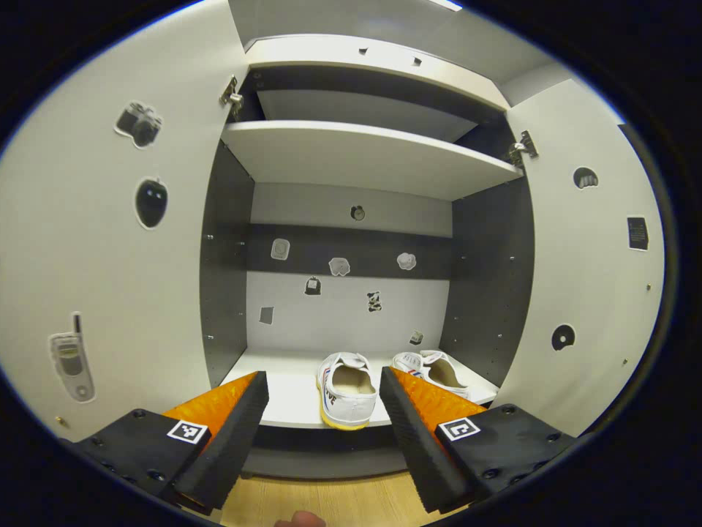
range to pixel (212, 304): 29.4 centimeters
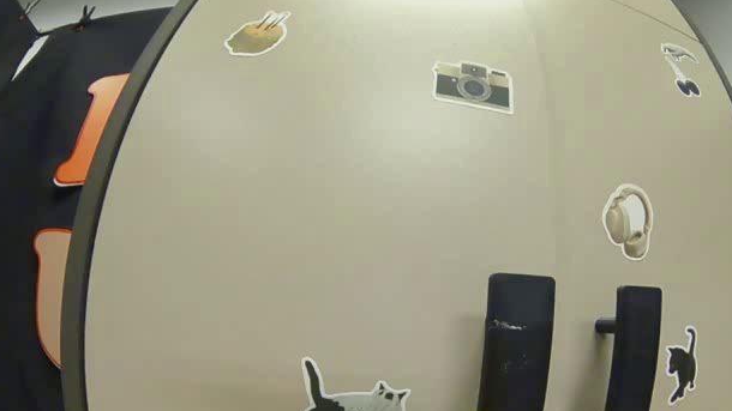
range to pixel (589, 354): 15.6 centimeters
